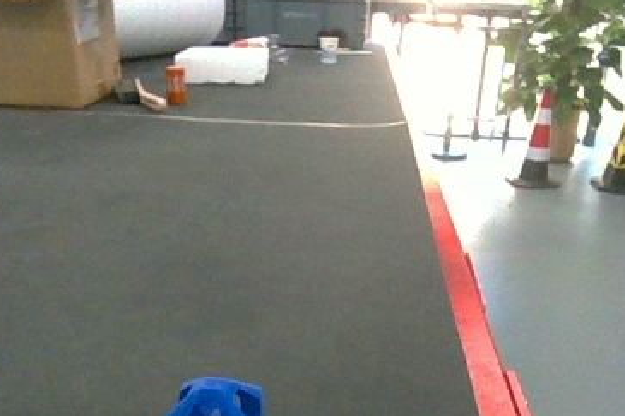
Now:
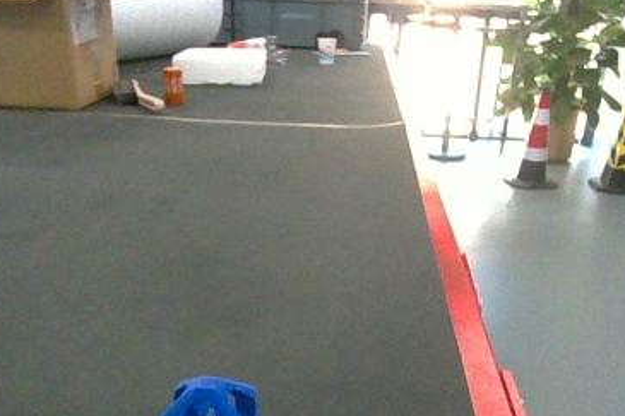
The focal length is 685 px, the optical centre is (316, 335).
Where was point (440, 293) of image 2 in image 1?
[444, 293]
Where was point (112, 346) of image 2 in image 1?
[115, 346]
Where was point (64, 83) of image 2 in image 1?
[66, 81]
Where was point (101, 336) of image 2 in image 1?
[105, 335]
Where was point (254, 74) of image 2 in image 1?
[256, 73]
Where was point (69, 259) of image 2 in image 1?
[72, 258]
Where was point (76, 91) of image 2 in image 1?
[78, 90]
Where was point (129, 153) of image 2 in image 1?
[131, 152]
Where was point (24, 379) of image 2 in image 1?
[28, 378]
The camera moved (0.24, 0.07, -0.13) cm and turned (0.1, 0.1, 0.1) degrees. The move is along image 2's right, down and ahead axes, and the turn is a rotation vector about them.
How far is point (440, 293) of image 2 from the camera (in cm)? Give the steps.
Match in image 1: (444, 293)
Lens distortion: small
Without the rotation = (444, 293) rotated by (-0.1, -0.1, -0.1) degrees = (443, 294)
Disparity in x = 443 − 440 = 3 px, too small to triangulate
Depth ≈ 68.8 cm
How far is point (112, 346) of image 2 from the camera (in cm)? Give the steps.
Match in image 1: (115, 346)
Lens distortion: small
Without the rotation = (115, 346) rotated by (-0.1, -0.1, -0.1) degrees = (114, 348)
Disparity in x = 114 − 112 = 2 px, too small to triangulate
Depth ≈ 57.1 cm
